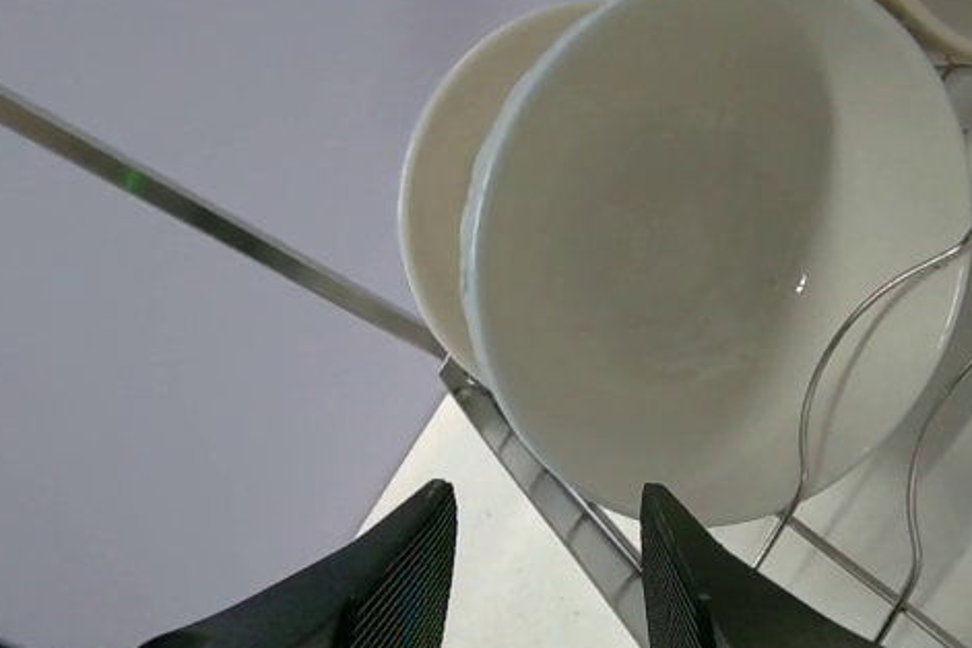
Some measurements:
Which way must you shift to be aligned with the white bowl seen at (725, 234): left or right? Answer: Right
Quick one: depth of the white bowl seen at (725, 234)? (Unit: inches) Answer: 7.8 in
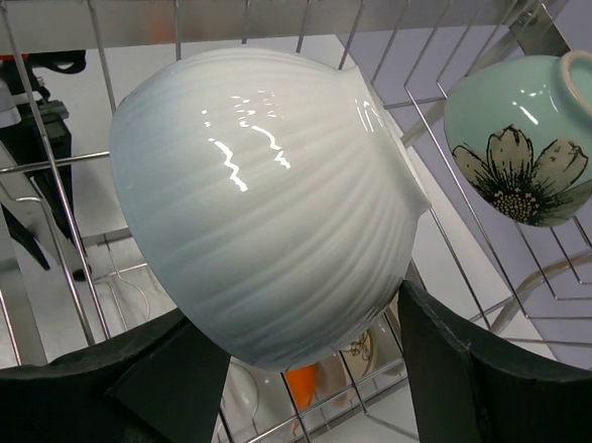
Which way must you shift to be aligned with the white bowl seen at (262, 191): left or right? Answer: Left
Quick one: depth of the white bowl? (Unit: inches) Answer: 3.6 in
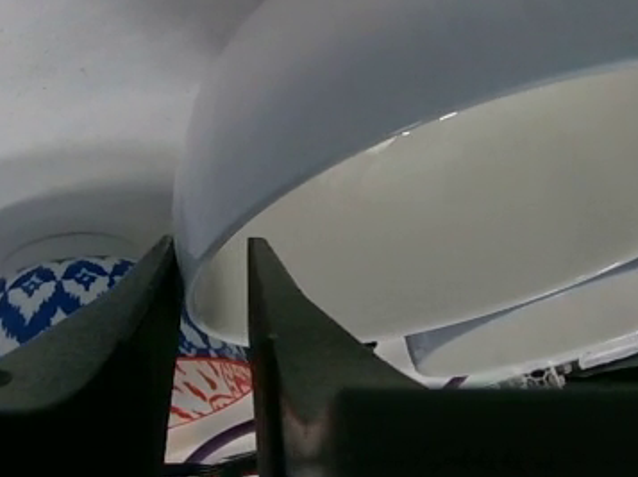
Which way must you shift to be aligned with the white bowl seen at (476, 74): left or right? Answer: Right
Quick one: depth of the white bowl seen at (476, 74)? (Unit: inches) Answer: 3.5 in
